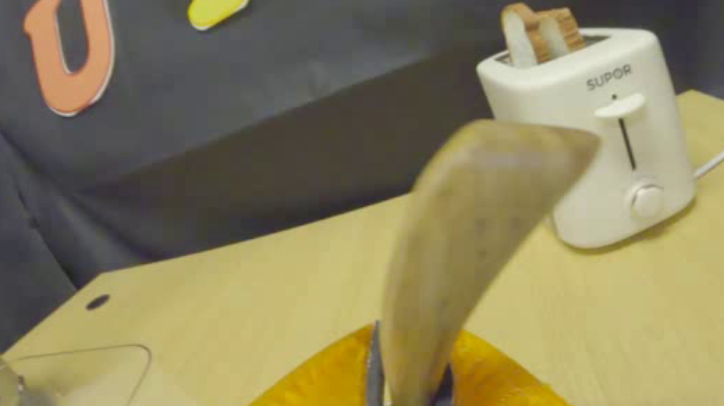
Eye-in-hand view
As for the spot at column 405, row 63 and the spot at column 258, row 157, the farther away is the spot at column 258, row 157.
The depth of the spot at column 557, row 70 is 11.3 inches.
The distance from the camera to the spot at column 557, row 248 is 14.0 inches.
Between the spot at column 660, row 121 and the spot at column 305, row 205, the greater distance from the camera belongs to the spot at column 305, row 205.
The direct distance between the spot at column 557, row 248 and the spot at column 542, row 113 works out to 5.3 inches.
The camera depth at the spot at column 542, row 113 is 11.6 inches.
As the crow flies, the spot at column 660, row 121 to the spot at column 258, row 157 is 21.2 inches.
